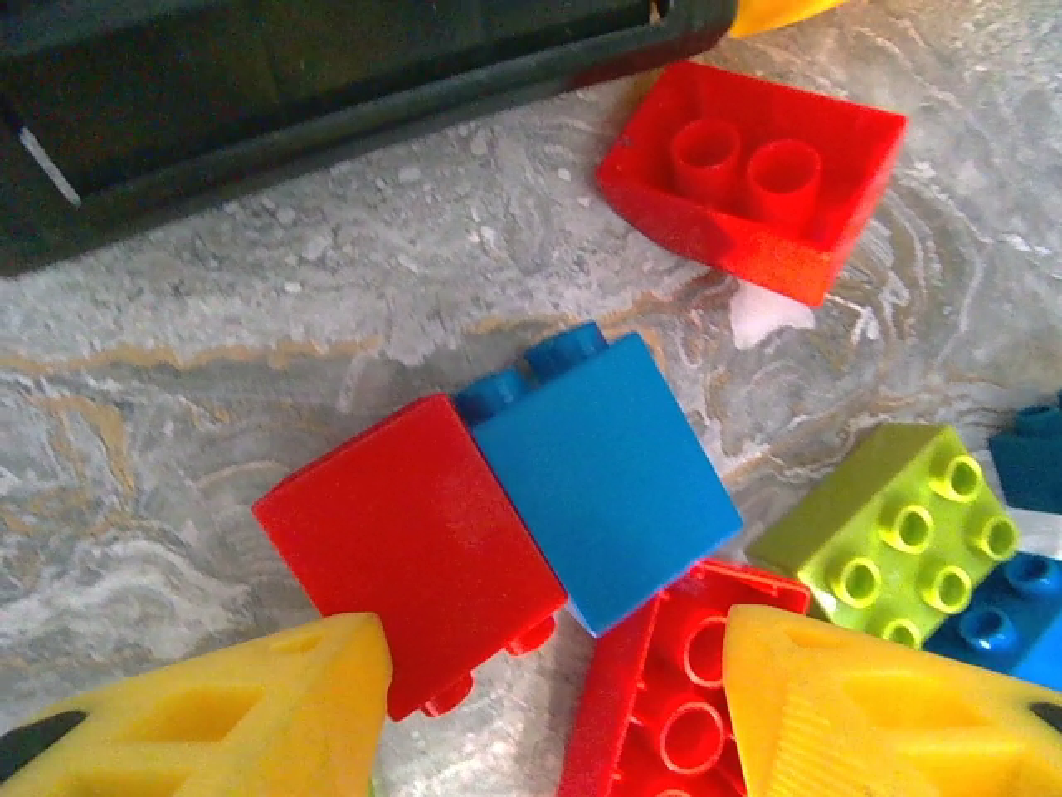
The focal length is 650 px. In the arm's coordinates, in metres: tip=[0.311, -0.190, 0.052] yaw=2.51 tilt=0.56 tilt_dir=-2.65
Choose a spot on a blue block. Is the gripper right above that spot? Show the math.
Blue block: at (606, 472)
Going straight down, the gripper lands at: (535, 629)
Gap right in the picture ≈ 0.011 m
Gap up in the picture ≈ 0.023 m
Picture right, in the arm's axes = (cos(yaw), sin(yaw)) = (cos(2.51), sin(2.51)) = (-0.807, 0.590)
Picture up, in the arm's axes = (-sin(yaw), cos(yaw)) = (-0.590, -0.807)
Move = gap right × picture right + gap up × picture up = 0.011 × (-0.807, 0.590) + 0.023 × (-0.590, -0.807) = (-0.022, -0.012) m
New position = tip + move = (0.311, -0.190) + (-0.022, -0.012) = (0.289, -0.202) m
Length of the move = √((-0.022)² + (-0.012)²) = 0.025 m
Lined up (within 0.02 m)? 0.025 ≥ 0.02, so no
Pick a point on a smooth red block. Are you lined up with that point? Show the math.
Smooth red block: at (409, 540)
Going straight down, the gripper lands at: (535, 629)
Gap right in the picture ≈ -0.019 m
Gap up in the picture ≈ 0.014 m
Picture right, in the arm's axes = (cos(yaw), sin(yaw)) = (cos(2.51), sin(2.51)) = (-0.807, 0.590)
Picture up, in the arm's axes = (-sin(yaw), cos(yaw)) = (-0.590, -0.807)
Move = gap right × picture right + gap up × picture up = -0.019 × (-0.807, 0.590) + 0.014 × (-0.590, -0.807) = (0.007, -0.023) m
New position = tip + move = (0.311, -0.190) + (0.007, -0.023) = (0.318, -0.213) m
Length of the move = √(0.007² + (-0.023)²) = 0.024 m
Lined up (within 0.02 m)? 0.024 ≥ 0.02, so no
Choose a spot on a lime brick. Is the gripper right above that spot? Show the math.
Lime brick: at (890, 533)
Going straight down, the gripper lands at: (535, 629)
Gap right in the picture ≈ 0.075 m
Gap up in the picture ≈ 0.009 m
Picture right, in the arm's axes = (cos(yaw), sin(yaw)) = (cos(2.51), sin(2.51)) = (-0.807, 0.590)
Picture up, in the arm's axes = (-sin(yaw), cos(yaw)) = (-0.590, -0.807)
Move = gap right × picture right + gap up × picture up = 0.075 × (-0.807, 0.590) + 0.009 × (-0.590, -0.807) = (-0.066, 0.037) m
New position = tip + move = (0.311, -0.190) + (-0.066, 0.037) = (0.245, -0.153) m
Length of the move = √((-0.066)² + 0.037²) = 0.076 m
Lined up (within 0.02 m)? 0.076 ≥ 0.02, so no
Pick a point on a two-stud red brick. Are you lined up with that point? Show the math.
Two-stud red brick: at (749, 175)
Going straight down, the gripper lands at: (535, 629)
Gap right in the picture ≈ 0.044 m
Gap up in the picture ≈ 0.078 m
Picture right, in the arm's axes = (cos(yaw), sin(yaw)) = (cos(2.51), sin(2.51)) = (-0.807, 0.590)
Picture up, in the arm's axes = (-sin(yaw), cos(yaw)) = (-0.590, -0.807)
Move = gap right × picture right + gap up × picture up = 0.044 × (-0.807, 0.590) + 0.078 × (-0.590, -0.807) = (-0.082, -0.037) m
New position = tip + move = (0.311, -0.190) + (-0.082, -0.037) = (0.229, -0.227) m
Length of the move = √((-0.082)² + (-0.037)²) = 0.090 m
Lined up (within 0.02 m)? 0.090 ≥ 0.02, so no
